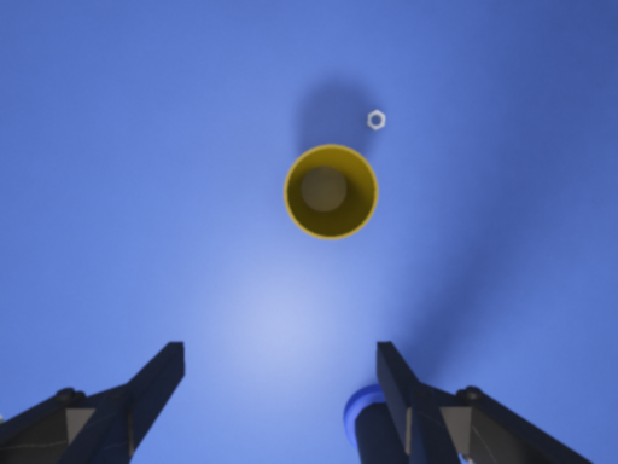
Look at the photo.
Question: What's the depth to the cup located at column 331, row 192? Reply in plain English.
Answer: Estimated at 43.5cm.

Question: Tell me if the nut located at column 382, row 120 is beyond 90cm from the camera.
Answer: No

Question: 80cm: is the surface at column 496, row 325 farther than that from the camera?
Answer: No

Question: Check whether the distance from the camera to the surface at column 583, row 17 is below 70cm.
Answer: Yes

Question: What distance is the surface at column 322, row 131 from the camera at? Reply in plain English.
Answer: Close to 42.8cm.

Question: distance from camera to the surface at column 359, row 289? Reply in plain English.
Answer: Roughly 45.8cm from the viewpoint.

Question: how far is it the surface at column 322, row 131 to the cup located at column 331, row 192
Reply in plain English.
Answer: It comes to 7.2cm.

